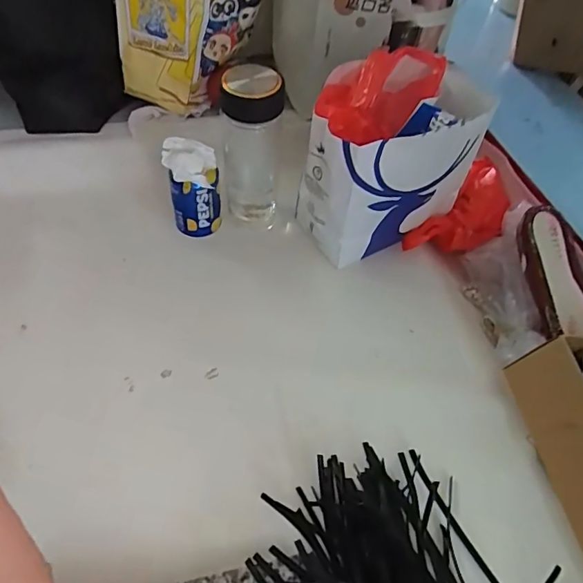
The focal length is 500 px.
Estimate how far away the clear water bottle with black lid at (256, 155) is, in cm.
66.2
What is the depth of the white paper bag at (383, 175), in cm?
66.3
